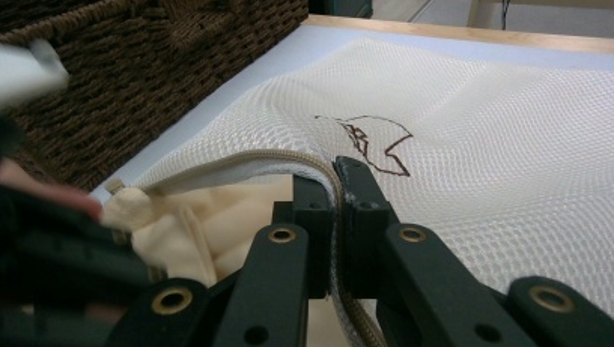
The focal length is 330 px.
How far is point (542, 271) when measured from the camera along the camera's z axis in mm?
149

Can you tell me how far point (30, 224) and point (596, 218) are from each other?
259 mm

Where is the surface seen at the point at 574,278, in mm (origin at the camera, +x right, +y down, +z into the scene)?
(120, 47, 144)

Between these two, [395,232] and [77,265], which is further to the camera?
[77,265]

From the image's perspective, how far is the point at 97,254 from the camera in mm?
116

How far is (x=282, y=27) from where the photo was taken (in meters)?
0.398

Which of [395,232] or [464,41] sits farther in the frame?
[464,41]

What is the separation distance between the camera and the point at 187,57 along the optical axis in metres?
0.306

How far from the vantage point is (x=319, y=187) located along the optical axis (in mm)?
91

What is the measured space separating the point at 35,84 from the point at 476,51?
362mm

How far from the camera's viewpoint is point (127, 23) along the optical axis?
0.246 m

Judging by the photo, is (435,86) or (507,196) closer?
(507,196)

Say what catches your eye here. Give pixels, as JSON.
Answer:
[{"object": "lifted mesh", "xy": [479, 144]}]

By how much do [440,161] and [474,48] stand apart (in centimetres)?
18.8

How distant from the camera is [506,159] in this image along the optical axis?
218 mm

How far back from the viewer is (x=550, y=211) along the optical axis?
0.592 feet

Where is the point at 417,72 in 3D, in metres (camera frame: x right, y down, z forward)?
(0.105, -0.096, 0.310)

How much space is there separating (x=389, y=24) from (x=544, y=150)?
10.62 inches
